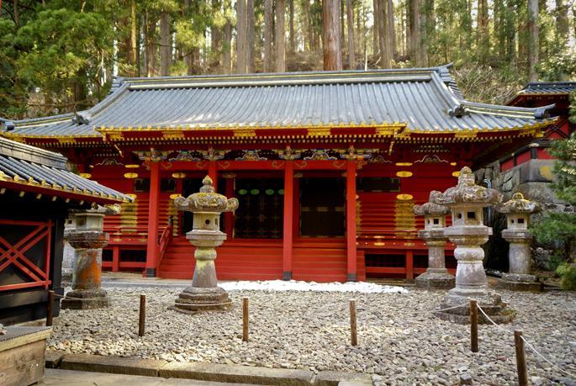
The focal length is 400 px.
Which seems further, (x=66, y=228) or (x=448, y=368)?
(x=66, y=228)

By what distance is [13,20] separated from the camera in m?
17.6

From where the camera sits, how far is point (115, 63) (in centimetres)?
1750

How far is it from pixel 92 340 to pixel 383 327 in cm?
384

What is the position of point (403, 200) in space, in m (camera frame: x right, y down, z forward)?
(3.47, 0.23, 11.98)

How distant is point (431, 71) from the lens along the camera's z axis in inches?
584

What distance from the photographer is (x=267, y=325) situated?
576cm

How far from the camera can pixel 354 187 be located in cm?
1077

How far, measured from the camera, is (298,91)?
48.0 ft

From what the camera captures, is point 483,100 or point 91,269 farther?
point 483,100

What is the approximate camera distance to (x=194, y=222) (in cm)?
694

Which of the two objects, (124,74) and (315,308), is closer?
(315,308)

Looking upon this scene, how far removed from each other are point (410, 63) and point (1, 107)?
2209 centimetres

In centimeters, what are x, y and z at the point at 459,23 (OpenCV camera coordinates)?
(1012, -997, 2345)

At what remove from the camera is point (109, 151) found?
12.9 metres

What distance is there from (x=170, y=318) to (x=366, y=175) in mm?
7869

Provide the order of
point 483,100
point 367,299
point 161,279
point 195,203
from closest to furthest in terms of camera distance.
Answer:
point 195,203 → point 367,299 → point 161,279 → point 483,100

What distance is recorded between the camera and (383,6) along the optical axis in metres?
29.0

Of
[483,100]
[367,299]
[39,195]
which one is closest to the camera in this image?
[39,195]

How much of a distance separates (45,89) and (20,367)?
1631 centimetres

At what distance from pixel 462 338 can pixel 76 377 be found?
14.6ft

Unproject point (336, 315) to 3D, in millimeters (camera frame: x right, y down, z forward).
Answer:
(785, 1977, 6402)

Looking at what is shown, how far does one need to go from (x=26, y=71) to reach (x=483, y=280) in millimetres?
16901
